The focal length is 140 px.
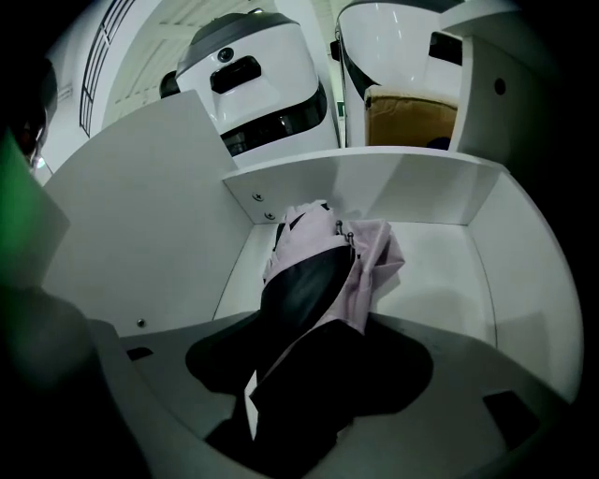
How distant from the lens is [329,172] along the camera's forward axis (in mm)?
123

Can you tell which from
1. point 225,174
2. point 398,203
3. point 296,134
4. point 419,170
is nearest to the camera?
point 419,170

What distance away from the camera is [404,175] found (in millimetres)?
104

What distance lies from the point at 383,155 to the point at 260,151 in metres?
0.54

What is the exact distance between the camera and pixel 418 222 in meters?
0.14

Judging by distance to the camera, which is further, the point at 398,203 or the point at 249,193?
the point at 249,193

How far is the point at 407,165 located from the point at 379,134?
148 millimetres

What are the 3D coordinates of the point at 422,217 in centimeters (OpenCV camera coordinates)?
(13.9, -2.6, 13.1)

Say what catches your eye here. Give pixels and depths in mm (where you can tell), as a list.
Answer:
- open white drawer [374, 192]: 127 mm
- folded umbrella [323, 267]

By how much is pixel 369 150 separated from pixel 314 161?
1.94 inches

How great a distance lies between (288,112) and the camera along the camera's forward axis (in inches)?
15.35

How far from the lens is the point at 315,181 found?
0.13 m

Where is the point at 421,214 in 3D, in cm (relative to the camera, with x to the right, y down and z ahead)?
(13.6, -2.9, 12.9)

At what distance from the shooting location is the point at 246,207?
0.19 meters

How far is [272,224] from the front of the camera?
0.20m

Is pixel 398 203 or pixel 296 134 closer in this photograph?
pixel 398 203

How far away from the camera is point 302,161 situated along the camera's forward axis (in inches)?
4.73

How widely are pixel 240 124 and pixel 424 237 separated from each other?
611 millimetres
